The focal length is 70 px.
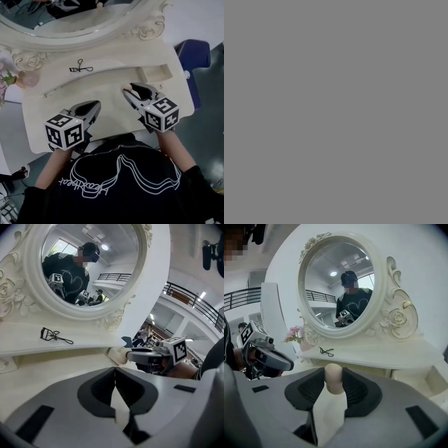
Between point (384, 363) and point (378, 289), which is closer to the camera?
point (384, 363)

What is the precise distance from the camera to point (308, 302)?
446 mm

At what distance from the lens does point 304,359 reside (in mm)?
400

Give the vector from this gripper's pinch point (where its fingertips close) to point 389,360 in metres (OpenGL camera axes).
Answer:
(0.165, -0.017, -0.050)

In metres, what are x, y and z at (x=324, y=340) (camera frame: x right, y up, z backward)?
(-0.078, -0.030, -0.423)

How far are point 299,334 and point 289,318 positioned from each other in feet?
1.047

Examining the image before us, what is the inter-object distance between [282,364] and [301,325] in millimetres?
495

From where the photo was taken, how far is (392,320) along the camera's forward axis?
7.51 inches

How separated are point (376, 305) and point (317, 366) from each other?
1.442 feet

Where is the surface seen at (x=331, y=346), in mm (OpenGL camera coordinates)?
(-31, -64, -404)

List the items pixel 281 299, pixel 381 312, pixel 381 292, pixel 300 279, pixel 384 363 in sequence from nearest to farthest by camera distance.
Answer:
pixel 384 363
pixel 381 292
pixel 381 312
pixel 300 279
pixel 281 299

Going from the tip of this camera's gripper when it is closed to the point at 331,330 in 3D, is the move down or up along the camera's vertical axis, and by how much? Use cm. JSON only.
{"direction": "up", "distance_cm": 8.3}

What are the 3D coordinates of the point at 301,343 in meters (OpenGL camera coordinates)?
(-0.262, -0.059, -0.468)

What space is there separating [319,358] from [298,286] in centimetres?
51.4

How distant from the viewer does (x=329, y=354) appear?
1.003ft

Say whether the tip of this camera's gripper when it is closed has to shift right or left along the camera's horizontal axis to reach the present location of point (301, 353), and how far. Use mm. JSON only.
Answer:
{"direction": "left", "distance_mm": 234}

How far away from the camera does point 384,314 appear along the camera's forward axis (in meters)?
0.210

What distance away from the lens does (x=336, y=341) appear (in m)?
0.372

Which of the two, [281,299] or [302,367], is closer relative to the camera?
[302,367]

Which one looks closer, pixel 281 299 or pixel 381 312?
pixel 381 312

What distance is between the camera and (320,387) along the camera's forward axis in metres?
0.087

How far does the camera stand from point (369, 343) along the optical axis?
27.9cm

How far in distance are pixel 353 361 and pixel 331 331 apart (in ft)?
0.647

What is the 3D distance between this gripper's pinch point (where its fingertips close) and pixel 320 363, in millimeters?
343

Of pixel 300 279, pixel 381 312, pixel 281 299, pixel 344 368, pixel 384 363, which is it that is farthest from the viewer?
pixel 281 299

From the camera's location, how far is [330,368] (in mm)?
102

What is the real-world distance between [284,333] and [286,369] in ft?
2.972
